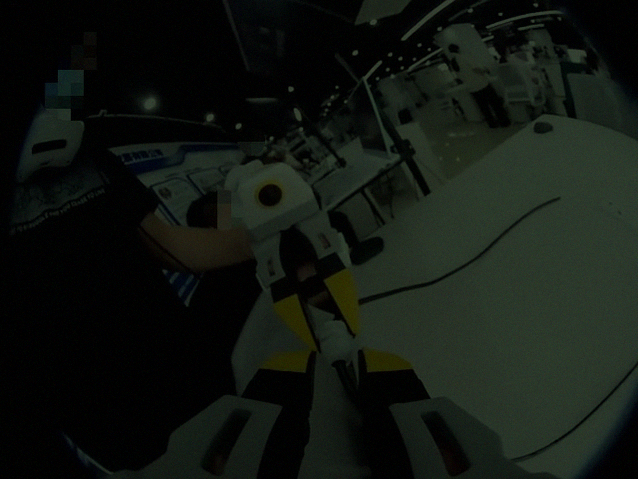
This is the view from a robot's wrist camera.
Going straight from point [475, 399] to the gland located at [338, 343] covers 214 millimetres.
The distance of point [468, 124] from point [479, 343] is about 4296 millimetres.
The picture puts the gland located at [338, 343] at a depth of 113 millimetres.
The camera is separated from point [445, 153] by 2528 millimetres.
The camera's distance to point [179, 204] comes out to 1741 millimetres.
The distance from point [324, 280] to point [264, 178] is 96 millimetres.
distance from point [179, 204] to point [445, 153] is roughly 3458 millimetres
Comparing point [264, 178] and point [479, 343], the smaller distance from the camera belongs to point [264, 178].
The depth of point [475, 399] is 154 millimetres.
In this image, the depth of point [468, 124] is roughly 2791 millimetres.
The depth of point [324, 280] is 175 millimetres.
